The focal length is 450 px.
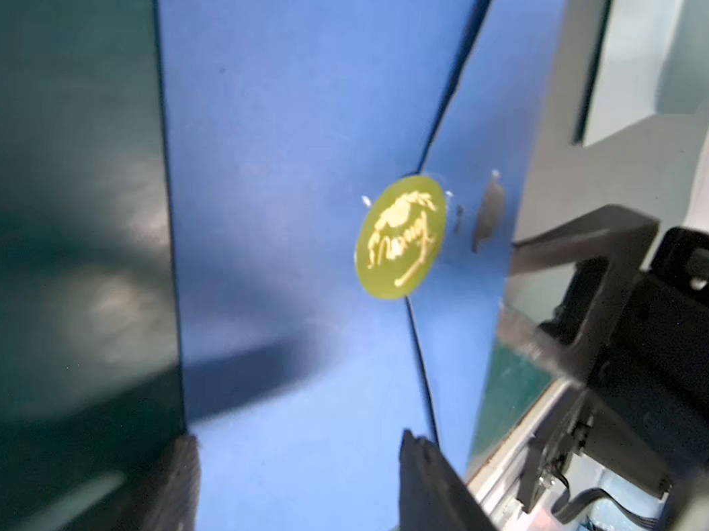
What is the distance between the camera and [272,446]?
0.387 feet

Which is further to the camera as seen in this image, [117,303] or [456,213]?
[456,213]

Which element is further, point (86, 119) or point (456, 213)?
point (456, 213)

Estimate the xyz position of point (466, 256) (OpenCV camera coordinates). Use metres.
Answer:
(0.038, -0.004, 0.163)

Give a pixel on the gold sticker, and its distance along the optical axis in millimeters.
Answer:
(398, 237), 126 millimeters

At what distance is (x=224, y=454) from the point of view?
105mm

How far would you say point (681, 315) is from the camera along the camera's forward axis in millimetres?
181

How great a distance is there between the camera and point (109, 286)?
69 mm

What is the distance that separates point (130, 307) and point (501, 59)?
4.56 inches

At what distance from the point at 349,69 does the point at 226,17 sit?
0.097 ft

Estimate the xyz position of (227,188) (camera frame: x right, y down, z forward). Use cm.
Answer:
(-2.3, -1.3, 7.9)

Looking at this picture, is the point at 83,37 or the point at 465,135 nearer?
the point at 83,37

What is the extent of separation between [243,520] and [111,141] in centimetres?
9.7

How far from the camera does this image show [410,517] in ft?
0.331

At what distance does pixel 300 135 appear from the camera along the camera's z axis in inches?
3.42

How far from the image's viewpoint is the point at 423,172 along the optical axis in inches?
4.82

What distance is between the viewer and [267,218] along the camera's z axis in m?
0.089
